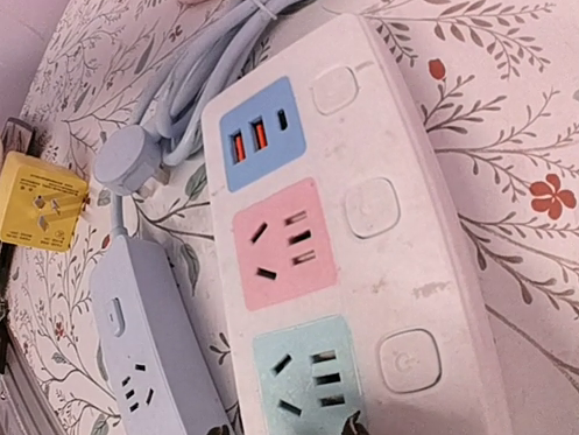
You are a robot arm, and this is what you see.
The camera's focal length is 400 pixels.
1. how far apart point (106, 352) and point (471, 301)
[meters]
0.162 m.
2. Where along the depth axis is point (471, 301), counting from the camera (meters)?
0.088 m.
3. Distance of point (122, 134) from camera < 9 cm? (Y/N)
N.
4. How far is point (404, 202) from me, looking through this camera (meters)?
0.100 m.
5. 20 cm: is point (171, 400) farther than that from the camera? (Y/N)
N.
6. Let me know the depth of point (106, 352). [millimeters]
170 mm.
